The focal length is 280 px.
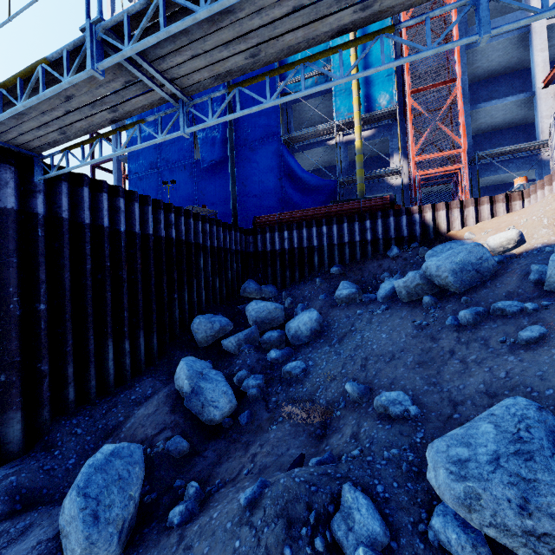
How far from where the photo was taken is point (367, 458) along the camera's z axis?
3.76 meters

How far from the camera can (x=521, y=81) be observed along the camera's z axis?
20031mm

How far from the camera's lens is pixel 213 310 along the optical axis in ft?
37.6

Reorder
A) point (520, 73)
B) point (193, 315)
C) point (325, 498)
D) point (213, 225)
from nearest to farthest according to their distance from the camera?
point (325, 498)
point (193, 315)
point (213, 225)
point (520, 73)

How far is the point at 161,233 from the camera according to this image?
924 cm

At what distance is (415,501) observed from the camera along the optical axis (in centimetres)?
309

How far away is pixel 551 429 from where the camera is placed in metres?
2.53

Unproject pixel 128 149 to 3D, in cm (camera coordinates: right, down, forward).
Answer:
(-265, -228, 494)

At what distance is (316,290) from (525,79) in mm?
23123

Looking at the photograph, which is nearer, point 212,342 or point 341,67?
point 341,67

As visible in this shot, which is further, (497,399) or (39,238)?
(39,238)

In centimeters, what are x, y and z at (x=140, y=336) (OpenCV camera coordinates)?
(-406, 174, 825)

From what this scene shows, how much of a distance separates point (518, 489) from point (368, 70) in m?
4.41

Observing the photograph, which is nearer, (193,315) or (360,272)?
(193,315)

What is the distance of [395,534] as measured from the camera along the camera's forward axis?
2814mm

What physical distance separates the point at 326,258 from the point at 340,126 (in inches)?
476

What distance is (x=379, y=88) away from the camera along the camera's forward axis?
18172 mm

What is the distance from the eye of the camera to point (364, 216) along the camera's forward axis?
41.8ft

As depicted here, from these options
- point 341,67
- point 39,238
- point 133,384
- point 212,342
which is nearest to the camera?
point 341,67

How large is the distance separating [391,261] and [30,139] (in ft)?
38.4

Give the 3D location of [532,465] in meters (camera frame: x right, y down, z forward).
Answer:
(2.05, 1.52, 2.24)

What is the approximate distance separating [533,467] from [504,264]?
674 cm

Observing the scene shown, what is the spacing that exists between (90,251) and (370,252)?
10.5 metres
